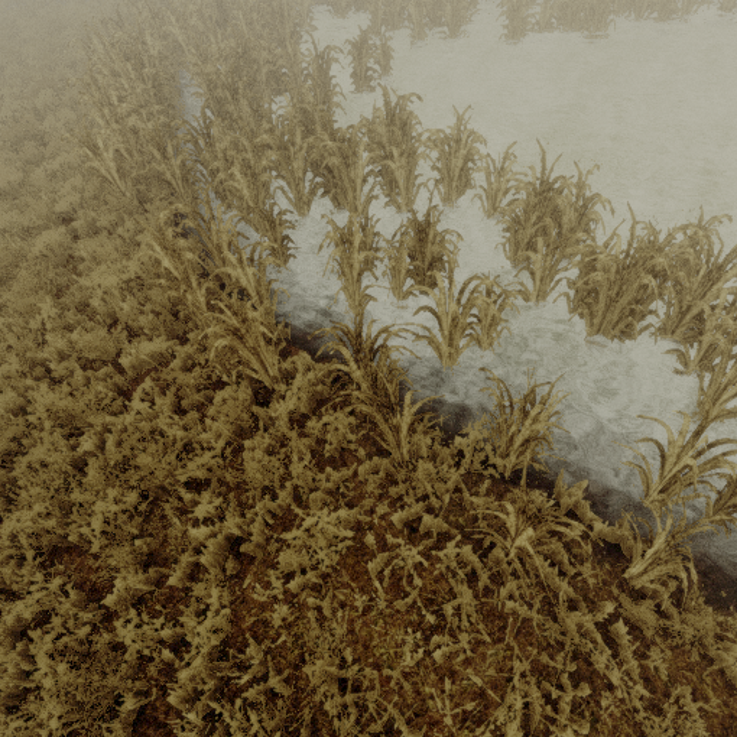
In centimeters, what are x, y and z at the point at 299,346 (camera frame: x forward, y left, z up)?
(666, 96, 34)

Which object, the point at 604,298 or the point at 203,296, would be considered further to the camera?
the point at 203,296

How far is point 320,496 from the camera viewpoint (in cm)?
518

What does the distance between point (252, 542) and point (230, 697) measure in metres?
1.28

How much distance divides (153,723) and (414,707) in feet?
7.69

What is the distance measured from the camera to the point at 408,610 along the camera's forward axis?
457 cm

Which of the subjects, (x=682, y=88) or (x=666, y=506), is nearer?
(x=666, y=506)

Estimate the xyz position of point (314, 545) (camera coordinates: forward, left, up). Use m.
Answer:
(4.69, 0.52, -1.72)

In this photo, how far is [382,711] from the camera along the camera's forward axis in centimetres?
395

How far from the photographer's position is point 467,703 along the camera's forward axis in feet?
13.5

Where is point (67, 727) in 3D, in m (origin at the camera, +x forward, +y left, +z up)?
(4.38, 2.60, -3.10)

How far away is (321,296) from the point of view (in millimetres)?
7361

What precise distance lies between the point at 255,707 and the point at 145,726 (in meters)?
1.17

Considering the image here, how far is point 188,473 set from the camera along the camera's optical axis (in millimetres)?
5119

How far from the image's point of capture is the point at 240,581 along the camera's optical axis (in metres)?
4.97

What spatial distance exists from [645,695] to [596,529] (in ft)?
4.28

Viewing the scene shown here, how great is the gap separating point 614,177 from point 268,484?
8549 mm

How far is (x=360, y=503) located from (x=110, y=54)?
35.2 feet

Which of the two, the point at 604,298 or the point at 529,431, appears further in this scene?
the point at 604,298

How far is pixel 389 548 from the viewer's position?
16.1ft

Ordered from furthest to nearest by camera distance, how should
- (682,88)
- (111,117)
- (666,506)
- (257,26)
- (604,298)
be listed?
1. (257,26)
2. (682,88)
3. (111,117)
4. (604,298)
5. (666,506)

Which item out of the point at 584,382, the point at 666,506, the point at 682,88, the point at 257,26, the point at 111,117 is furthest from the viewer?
the point at 257,26

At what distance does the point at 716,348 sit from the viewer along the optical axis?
5199 mm
